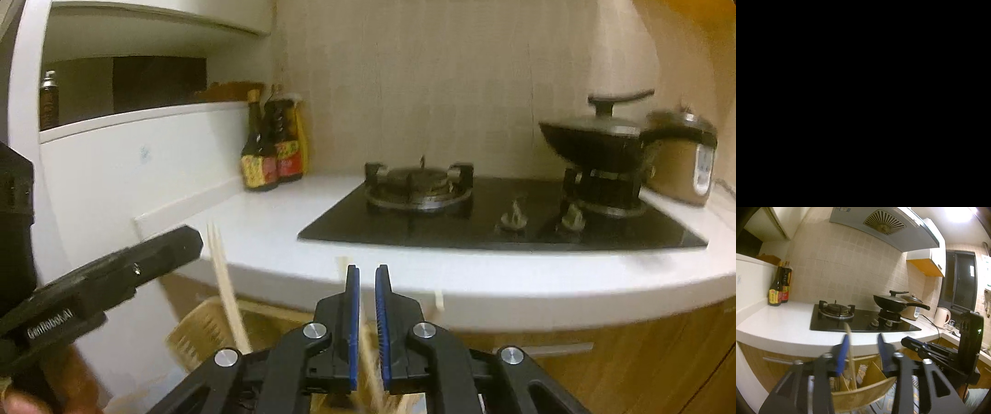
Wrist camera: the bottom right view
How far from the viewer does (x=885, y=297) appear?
0.66 metres

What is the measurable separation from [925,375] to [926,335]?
2.041 ft

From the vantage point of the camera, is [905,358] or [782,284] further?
[782,284]

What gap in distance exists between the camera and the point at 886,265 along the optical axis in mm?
904

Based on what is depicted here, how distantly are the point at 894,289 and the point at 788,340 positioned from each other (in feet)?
3.46

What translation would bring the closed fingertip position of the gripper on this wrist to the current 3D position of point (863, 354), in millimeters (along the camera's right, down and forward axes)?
(0, 112, 195)

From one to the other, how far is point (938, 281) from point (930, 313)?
518mm

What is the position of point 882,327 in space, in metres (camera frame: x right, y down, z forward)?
(0.098, 0.076, 0.512)

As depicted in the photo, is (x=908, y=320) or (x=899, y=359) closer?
(x=899, y=359)

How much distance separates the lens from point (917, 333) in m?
0.55

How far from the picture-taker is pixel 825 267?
2.244 feet

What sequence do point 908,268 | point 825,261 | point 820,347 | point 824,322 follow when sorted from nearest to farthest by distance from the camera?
point 820,347, point 824,322, point 825,261, point 908,268

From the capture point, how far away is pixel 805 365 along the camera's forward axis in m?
0.07

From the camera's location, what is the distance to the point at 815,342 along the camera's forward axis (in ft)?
0.83

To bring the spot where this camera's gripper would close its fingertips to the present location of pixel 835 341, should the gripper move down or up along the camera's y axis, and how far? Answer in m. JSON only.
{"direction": "down", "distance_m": 0.055}

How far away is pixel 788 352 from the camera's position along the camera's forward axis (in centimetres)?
20.8

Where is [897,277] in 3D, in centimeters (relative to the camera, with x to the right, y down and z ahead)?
(38.5, -39.4, 100.6)

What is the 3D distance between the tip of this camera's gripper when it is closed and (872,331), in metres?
0.31

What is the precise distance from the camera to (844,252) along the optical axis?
708 millimetres

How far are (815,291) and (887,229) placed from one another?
31.10 inches

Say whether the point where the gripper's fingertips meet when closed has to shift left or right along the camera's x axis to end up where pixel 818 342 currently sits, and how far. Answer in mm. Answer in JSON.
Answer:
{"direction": "left", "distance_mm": 131}

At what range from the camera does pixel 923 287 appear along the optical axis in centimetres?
126.8

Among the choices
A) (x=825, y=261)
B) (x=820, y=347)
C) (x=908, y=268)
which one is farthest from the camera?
(x=908, y=268)

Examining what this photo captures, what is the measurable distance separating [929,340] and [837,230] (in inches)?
45.68

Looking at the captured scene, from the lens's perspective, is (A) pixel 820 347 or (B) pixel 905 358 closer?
(B) pixel 905 358

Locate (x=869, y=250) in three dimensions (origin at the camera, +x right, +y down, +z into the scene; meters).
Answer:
(0.055, -0.583, 0.786)

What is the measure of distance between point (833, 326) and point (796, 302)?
457mm
